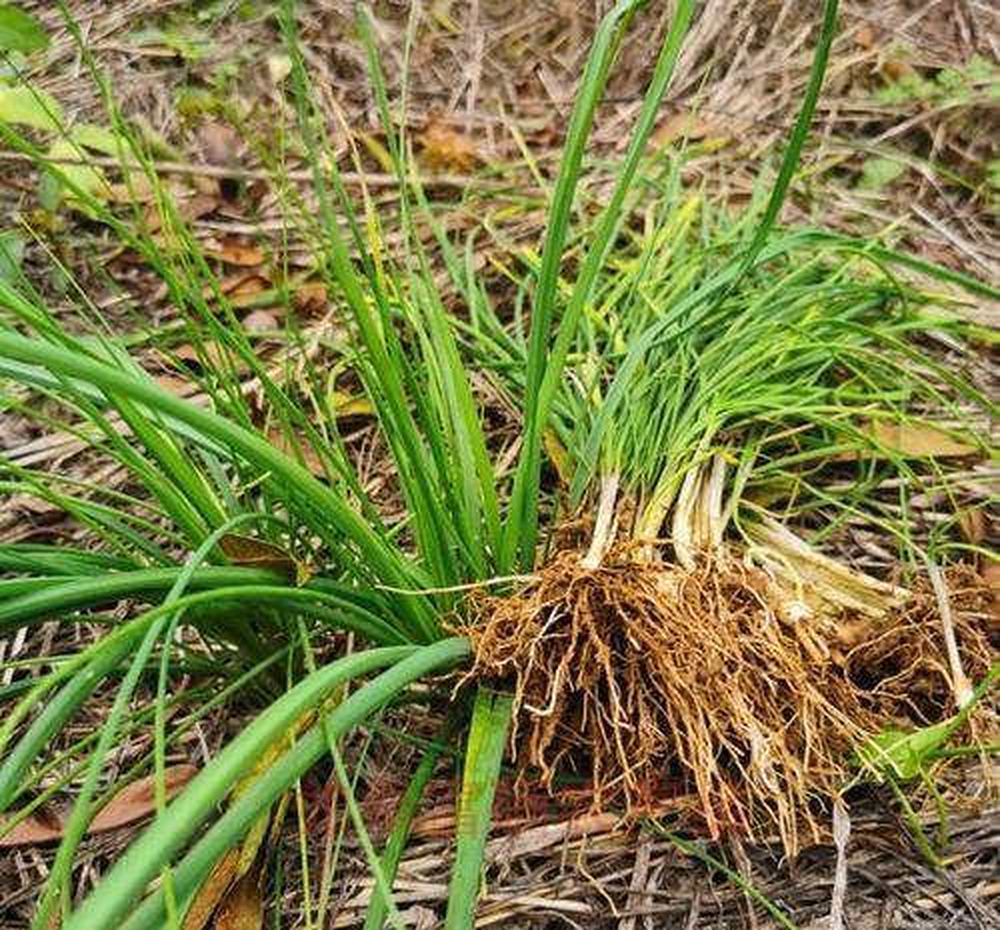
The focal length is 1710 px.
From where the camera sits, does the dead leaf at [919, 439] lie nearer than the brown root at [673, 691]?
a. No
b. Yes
a.
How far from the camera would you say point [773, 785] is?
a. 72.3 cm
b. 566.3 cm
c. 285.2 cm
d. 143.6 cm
a.
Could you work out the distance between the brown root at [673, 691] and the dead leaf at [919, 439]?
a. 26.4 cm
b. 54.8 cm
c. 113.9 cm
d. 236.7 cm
a.
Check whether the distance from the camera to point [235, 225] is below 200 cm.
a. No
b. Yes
b.
